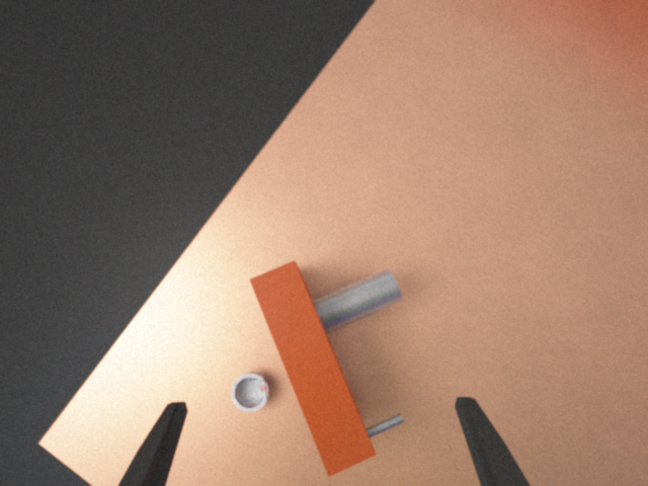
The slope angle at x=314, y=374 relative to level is 0 deg.
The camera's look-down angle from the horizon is 83 deg.
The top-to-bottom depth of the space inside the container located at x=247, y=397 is 1.2 centimeters.
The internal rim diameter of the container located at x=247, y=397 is 2.6 centimeters.
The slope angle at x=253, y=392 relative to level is 0 deg.
